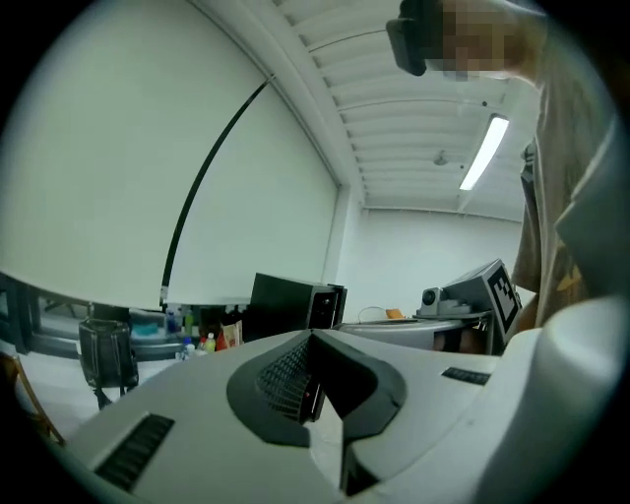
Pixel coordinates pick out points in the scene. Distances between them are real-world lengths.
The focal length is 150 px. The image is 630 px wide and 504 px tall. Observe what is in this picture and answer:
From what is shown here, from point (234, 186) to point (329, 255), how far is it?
1.520 meters

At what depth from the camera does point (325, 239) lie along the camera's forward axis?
6.665 ft

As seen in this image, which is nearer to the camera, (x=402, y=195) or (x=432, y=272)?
(x=432, y=272)

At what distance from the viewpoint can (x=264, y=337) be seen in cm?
64.8

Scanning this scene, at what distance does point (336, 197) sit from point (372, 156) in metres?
0.835

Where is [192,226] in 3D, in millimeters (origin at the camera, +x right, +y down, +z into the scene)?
(-634, -133, 631)

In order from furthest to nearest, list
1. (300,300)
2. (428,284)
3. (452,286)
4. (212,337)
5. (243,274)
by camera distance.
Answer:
(428,284) → (243,274) → (212,337) → (300,300) → (452,286)

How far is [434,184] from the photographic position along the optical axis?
2019 mm

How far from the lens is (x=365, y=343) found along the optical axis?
0.253 ft

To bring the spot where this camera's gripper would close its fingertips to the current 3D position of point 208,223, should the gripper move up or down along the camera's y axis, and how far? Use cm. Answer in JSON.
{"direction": "up", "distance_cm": 21.2}

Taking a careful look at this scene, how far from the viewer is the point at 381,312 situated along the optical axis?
2501 millimetres

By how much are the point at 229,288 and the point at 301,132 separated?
1591 millimetres

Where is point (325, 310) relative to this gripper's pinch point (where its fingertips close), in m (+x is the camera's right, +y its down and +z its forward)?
(0.053, 0.311, 0.787)

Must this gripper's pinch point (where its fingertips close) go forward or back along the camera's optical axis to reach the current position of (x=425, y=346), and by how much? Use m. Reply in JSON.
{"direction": "back", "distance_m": 0.027}

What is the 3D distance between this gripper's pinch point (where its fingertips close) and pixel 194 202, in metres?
0.871

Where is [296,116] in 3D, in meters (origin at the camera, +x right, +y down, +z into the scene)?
(-0.185, -1.345, 1.155)

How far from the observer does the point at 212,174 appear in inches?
26.49

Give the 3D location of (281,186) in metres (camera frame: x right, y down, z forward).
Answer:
(-0.290, -0.557, 1.169)

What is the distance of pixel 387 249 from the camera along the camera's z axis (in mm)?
2728

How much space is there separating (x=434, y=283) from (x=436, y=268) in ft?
0.914

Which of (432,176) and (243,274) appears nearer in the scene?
(243,274)

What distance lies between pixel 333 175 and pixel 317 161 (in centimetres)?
44.6

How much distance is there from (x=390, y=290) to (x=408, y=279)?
15.73 inches

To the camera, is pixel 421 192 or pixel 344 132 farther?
pixel 421 192

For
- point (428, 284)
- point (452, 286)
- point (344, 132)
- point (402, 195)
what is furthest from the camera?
point (402, 195)

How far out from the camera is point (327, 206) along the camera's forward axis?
1989 mm

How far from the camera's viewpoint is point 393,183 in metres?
2.358
